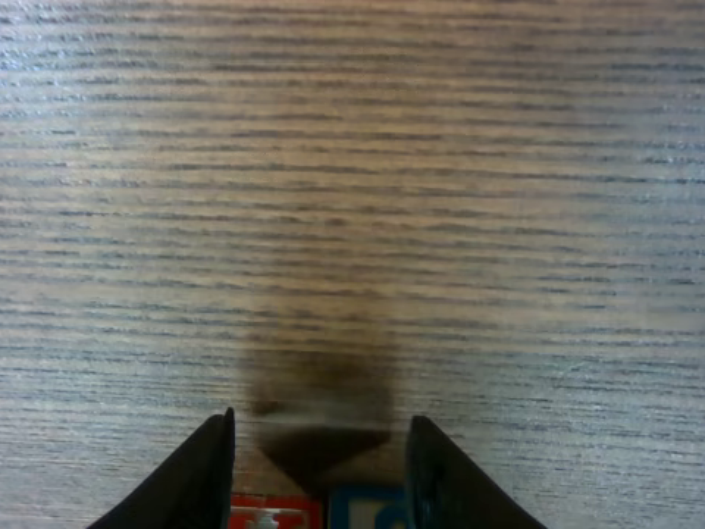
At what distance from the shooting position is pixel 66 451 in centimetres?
10.6

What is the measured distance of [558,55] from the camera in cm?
8.0

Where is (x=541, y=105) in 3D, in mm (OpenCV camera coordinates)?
(32, -27, 83)

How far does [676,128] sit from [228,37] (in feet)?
0.255

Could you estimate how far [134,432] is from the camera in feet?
0.343

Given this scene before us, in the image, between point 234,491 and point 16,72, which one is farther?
point 234,491

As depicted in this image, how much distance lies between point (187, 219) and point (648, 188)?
8.4 cm

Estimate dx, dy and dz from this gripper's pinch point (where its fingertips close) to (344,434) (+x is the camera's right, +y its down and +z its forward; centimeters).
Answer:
(0.5, 0.3, 1.1)

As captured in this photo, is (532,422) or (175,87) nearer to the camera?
(175,87)

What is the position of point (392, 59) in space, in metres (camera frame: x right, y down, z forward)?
(0.007, -0.034, 0.079)

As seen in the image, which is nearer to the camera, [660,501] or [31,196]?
[31,196]

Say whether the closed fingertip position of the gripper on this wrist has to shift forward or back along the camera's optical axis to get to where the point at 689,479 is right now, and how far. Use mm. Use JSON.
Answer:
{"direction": "forward", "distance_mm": 17}

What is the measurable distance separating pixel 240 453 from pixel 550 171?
8.7 centimetres

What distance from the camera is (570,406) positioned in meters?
0.104

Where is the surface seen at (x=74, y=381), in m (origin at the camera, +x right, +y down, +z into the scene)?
(-0.061, 0.025, 0.099)

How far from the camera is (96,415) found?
0.337 feet

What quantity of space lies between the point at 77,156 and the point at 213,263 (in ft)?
0.103

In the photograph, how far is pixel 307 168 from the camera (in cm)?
8.5

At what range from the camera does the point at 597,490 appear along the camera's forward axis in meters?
0.113

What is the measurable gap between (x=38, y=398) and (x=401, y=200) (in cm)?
9.0

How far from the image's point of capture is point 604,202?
0.291 feet

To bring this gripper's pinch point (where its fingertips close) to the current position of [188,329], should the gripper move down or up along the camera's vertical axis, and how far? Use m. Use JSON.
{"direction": "up", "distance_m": 0.021}

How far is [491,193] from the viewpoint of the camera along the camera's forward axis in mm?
88

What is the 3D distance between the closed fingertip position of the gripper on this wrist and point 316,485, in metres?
0.023

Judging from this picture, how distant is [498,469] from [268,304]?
6.5 cm
